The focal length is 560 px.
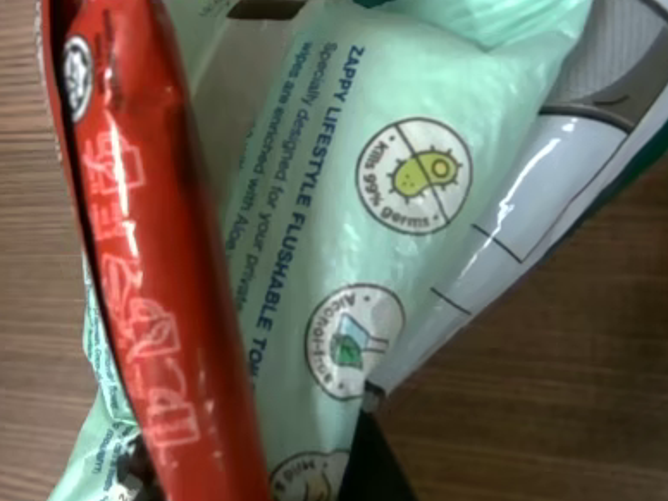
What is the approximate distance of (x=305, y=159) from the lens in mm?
77

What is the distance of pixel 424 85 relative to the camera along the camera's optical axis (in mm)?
77

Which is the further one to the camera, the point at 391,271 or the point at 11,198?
the point at 11,198

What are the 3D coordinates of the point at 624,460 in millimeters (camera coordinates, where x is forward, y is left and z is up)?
(145, -71, -51)

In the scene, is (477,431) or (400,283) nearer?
(400,283)

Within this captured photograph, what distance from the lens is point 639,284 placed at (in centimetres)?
13.6

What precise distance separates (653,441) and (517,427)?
3.0 centimetres

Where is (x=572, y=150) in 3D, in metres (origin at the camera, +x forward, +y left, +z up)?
(0.089, -0.036, 0.015)

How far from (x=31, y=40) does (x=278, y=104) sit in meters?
0.126

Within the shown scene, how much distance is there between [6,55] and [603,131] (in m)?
0.169

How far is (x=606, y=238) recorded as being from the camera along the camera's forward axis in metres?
0.136

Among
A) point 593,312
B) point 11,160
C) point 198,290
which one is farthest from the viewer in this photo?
point 11,160

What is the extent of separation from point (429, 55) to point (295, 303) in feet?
0.129

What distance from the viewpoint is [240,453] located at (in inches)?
2.51

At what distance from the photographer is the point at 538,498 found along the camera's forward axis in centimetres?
15.2

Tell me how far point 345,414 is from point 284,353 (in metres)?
0.011

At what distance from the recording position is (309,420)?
74 millimetres

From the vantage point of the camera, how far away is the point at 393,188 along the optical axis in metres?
0.076

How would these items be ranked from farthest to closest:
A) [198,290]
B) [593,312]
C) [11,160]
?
[11,160]
[593,312]
[198,290]

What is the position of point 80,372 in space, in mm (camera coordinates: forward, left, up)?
(181, 85, -41)

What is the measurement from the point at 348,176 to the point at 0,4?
15.1 centimetres

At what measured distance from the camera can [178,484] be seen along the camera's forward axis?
0.061 metres

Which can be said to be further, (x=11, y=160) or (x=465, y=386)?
(x=11, y=160)
